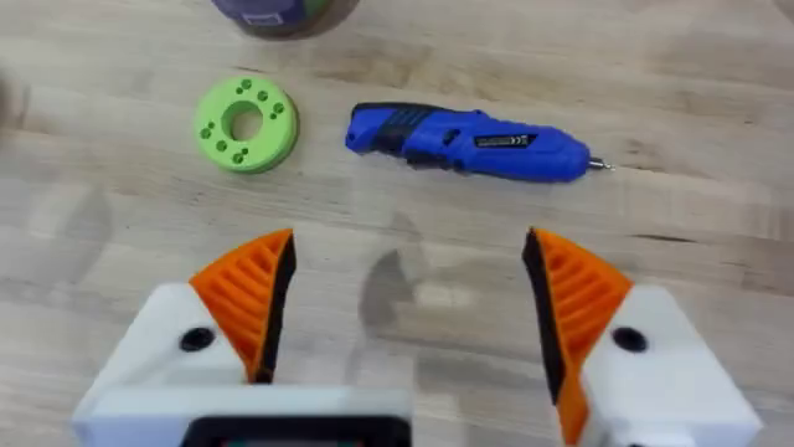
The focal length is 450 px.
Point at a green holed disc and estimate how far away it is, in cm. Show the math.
Location: (246, 93)
Endpoints: (194, 124), (297, 124)
Size in pixels = 297 - 194 = 103 px
Actual size ≈ 9.2 cm
Distance = focal length · actual size / size in pixels = 450 · 9.2 / 103 = 40.2 cm
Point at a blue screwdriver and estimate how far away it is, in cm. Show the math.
Location: (444, 138)
Endpoints: (348, 126), (594, 156)
Size in pixels = √((594 - 348)² + (156 - 126)²) = 248 px
Actual size ≈ 20.1 cm
Distance = focal length · actual size / size in pixels = 450 · 20.1 / 248 = 36.5 cm
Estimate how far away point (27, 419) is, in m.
0.398
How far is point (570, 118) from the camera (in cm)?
41.4
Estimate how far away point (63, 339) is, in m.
0.406
